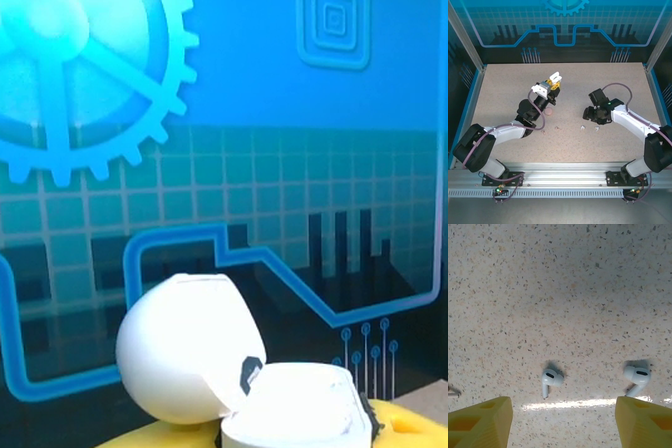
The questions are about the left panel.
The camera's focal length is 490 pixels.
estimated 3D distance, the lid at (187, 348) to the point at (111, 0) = 0.494 metres
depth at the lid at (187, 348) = 0.064 metres
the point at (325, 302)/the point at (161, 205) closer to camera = the point at (161, 205)
